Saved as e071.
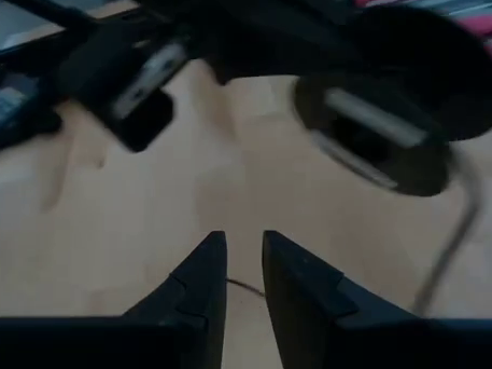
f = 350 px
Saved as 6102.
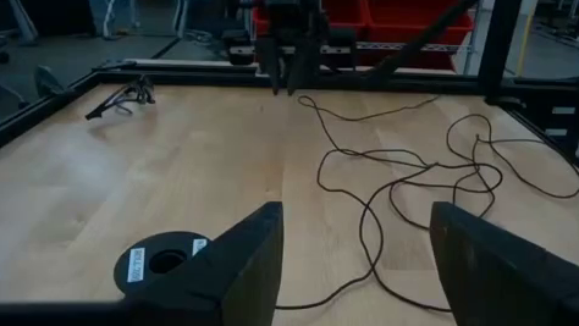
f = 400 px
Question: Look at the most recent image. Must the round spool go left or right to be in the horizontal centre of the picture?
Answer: right

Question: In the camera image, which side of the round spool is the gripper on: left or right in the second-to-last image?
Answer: left

